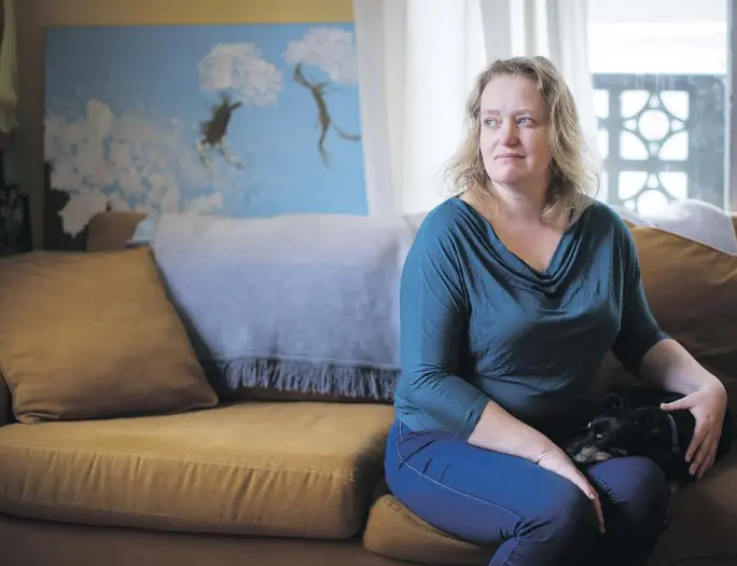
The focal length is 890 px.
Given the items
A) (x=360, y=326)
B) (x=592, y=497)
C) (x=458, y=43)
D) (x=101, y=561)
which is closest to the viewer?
(x=592, y=497)

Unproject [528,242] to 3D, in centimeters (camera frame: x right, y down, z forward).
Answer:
(32, -8, 175)

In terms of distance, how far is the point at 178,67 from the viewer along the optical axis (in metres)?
2.86

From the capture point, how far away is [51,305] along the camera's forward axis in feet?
6.77

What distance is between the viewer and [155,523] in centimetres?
174

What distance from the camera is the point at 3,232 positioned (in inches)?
110

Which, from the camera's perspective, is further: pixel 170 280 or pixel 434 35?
pixel 434 35

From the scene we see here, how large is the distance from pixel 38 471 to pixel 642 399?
4.01ft

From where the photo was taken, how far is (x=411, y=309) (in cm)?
170

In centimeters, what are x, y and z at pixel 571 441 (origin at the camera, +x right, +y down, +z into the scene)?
(38, 30, 165)

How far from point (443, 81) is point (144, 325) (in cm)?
121

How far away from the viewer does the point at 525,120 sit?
1.74 m

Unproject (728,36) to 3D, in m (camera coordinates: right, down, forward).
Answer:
(1.15, -0.78, 2.83)

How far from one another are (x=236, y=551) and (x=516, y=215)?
865 mm

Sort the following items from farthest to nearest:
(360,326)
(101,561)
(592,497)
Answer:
1. (360,326)
2. (101,561)
3. (592,497)

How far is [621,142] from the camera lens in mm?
2917

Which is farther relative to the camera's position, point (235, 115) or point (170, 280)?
point (235, 115)

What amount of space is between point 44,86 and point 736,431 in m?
2.32

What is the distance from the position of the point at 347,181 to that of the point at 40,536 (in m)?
1.46

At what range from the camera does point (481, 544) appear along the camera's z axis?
5.09 feet

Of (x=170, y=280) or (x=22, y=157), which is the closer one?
(x=170, y=280)

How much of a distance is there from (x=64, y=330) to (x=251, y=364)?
1.47 ft

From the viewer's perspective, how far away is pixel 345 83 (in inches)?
110
